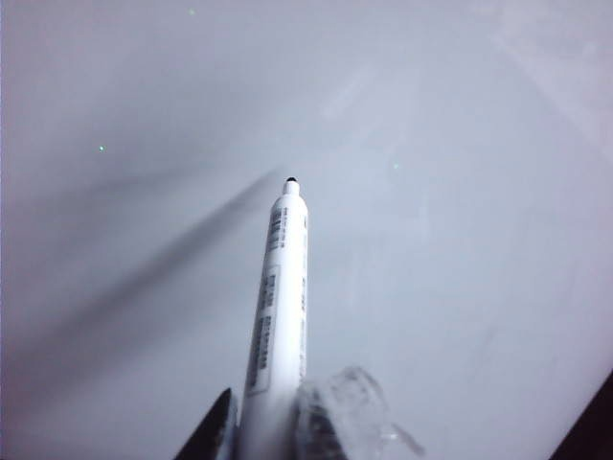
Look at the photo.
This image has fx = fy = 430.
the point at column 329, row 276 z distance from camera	10.6 inches.
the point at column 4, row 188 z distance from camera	10.1 inches.
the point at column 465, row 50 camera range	7.2 inches.
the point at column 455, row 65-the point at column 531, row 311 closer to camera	The point at column 455, row 65.
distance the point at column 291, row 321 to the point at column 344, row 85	4.9 inches.
